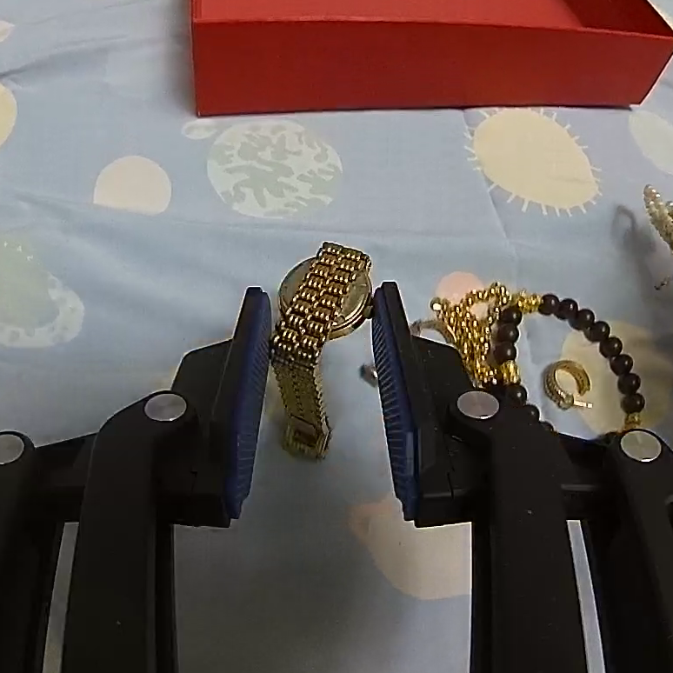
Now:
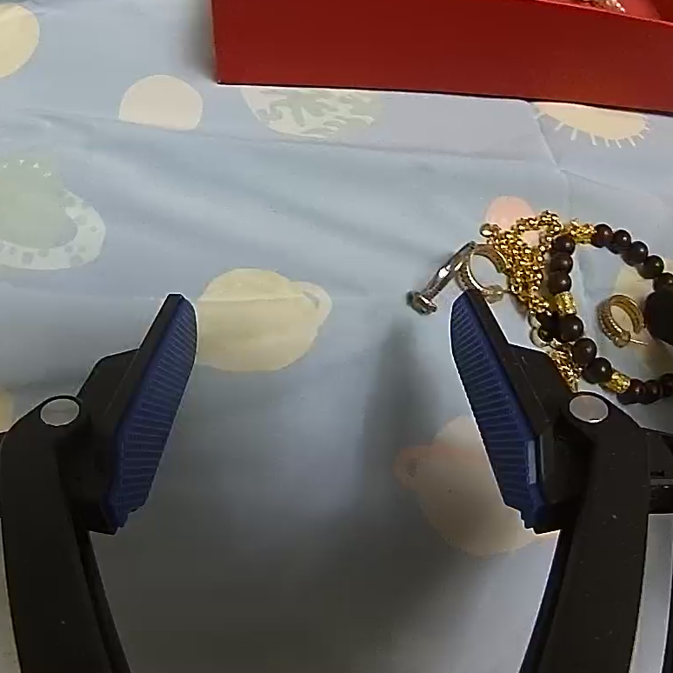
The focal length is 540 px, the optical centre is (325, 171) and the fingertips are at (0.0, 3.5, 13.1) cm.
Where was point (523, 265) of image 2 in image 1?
[470, 337]
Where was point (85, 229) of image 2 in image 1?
[66, 309]
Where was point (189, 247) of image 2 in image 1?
[162, 327]
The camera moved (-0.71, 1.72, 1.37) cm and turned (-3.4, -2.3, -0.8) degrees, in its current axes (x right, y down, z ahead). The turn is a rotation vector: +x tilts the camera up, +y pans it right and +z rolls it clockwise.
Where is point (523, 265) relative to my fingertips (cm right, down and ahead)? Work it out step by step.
Same point in image 1: (470, 337)
Lens distortion: too large to triangulate
Depth ≈ 16.2 cm
Right of the camera ≈ 6.3 cm
Down from the camera ≈ 3.0 cm
From the fingertips = (right, down, depth) - fingertips = (6.3, 3.0, 16.2) - (0.0, 3.5, 13.1) = (6.3, -0.5, 3.1) cm
Between the fingers? no
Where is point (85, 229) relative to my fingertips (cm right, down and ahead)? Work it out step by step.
Same point in image 1: (66, 309)
Lens distortion: too large to triangulate
Depth ≈ 15.0 cm
Right of the camera ≈ -7.2 cm
Down from the camera ≈ 1.7 cm
From the fingertips = (right, down, depth) - fingertips = (-7.2, 1.7, 15.0) - (0.0, 3.5, 13.1) = (-7.2, -1.8, 1.9) cm
Between the fingers? no
